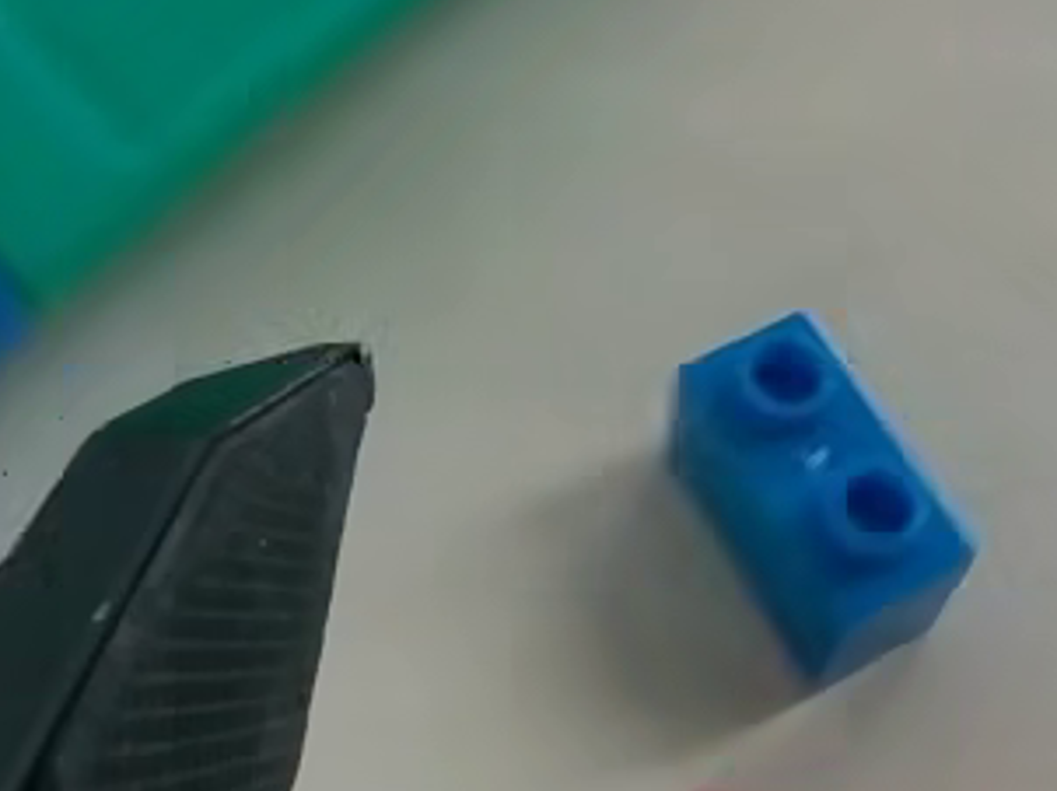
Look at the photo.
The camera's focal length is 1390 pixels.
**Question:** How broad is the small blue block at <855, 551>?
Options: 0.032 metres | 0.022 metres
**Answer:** 0.022 metres

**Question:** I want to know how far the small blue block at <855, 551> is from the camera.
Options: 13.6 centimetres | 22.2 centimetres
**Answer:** 13.6 centimetres

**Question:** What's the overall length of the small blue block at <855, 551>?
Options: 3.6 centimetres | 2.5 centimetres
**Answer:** 3.6 centimetres

